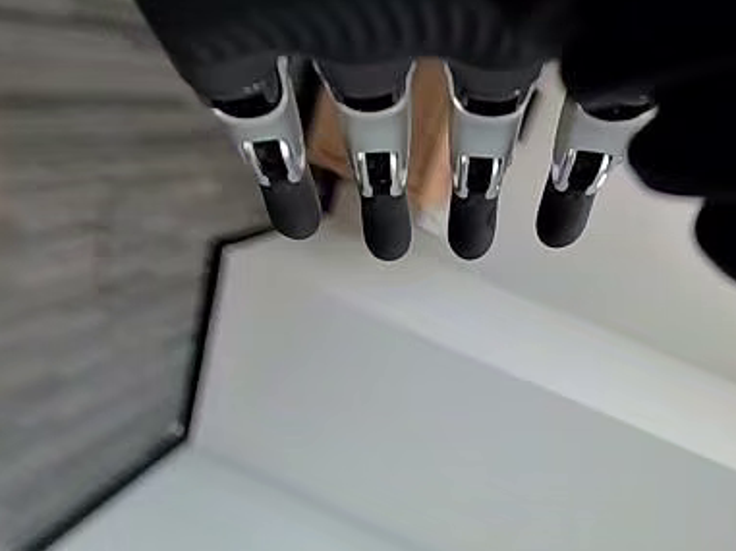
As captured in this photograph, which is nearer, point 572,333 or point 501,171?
point 501,171

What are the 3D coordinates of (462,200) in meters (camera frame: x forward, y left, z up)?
(0.171, -0.027, 0.021)

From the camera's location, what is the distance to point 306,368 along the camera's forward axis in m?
1.351

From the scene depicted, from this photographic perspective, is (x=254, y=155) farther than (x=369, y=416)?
No

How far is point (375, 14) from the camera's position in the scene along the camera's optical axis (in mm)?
75

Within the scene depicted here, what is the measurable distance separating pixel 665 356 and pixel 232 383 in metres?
1.051

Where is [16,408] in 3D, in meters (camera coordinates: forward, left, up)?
(1.044, 0.581, -0.226)

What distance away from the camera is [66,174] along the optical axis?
95.2cm

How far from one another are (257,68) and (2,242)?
37.02 inches

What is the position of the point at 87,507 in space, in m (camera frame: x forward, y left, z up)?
(1.295, 0.593, -0.496)

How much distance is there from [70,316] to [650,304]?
122.9 centimetres

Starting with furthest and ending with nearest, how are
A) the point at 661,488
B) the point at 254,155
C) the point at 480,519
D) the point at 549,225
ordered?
the point at 480,519
the point at 661,488
the point at 549,225
the point at 254,155

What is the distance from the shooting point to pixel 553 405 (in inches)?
45.63

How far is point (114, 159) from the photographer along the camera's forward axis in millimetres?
1017

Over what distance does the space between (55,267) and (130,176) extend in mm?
188

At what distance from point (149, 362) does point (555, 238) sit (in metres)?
1.255

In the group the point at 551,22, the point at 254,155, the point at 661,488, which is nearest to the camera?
the point at 551,22

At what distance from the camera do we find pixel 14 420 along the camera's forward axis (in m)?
1.050

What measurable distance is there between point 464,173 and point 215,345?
1.333m

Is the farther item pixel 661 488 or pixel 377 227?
pixel 661 488

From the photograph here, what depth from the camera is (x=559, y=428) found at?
3.824ft

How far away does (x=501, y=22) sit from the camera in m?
0.071

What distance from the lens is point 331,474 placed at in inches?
54.97
